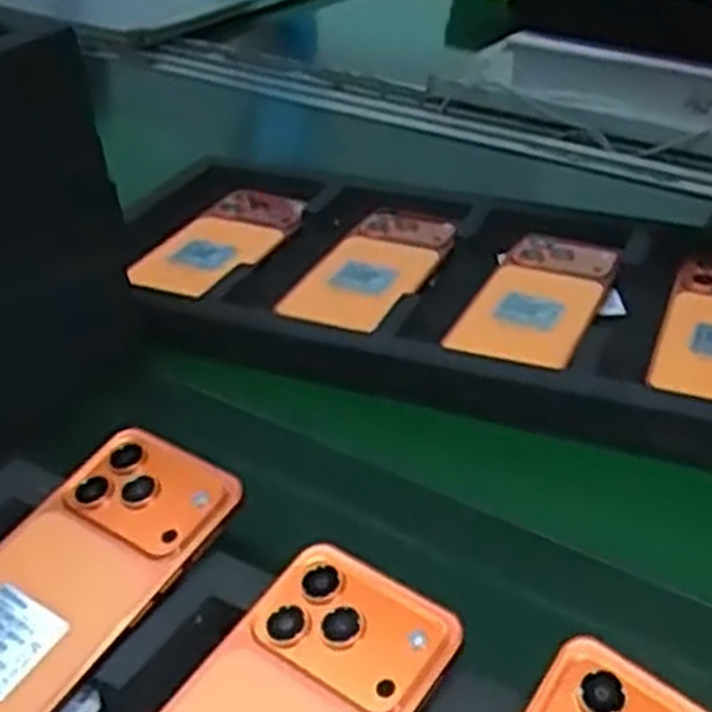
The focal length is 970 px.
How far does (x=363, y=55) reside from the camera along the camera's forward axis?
1.472 metres

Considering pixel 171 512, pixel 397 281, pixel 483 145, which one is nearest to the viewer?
pixel 171 512

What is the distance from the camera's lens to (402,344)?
1.811 ft

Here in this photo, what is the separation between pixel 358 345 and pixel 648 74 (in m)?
0.531

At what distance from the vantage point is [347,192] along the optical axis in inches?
28.45

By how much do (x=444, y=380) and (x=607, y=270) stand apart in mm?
166

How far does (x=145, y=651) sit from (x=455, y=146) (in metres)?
0.628

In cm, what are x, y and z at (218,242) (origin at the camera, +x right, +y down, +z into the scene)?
(-9.5, -8.1, 68.5)

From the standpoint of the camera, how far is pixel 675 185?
79.5 centimetres

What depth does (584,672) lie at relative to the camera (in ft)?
1.047

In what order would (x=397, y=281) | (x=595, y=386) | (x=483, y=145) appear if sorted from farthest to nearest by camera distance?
(x=483, y=145) > (x=397, y=281) > (x=595, y=386)

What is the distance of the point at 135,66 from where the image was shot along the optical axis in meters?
1.122

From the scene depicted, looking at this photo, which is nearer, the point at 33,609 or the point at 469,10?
the point at 33,609

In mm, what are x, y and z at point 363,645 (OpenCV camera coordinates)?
(4, 104, 360)

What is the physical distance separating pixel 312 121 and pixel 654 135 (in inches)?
13.63

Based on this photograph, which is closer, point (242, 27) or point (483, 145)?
point (483, 145)

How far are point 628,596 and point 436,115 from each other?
61.4 cm

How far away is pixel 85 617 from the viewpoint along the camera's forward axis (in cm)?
39.2

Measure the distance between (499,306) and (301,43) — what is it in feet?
2.809

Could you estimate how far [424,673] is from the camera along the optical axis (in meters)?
0.349

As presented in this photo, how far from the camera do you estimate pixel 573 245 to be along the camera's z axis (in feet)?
2.181

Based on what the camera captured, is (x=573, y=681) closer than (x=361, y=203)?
Yes

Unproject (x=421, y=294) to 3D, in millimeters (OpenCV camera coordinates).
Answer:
(43, -40, 615)
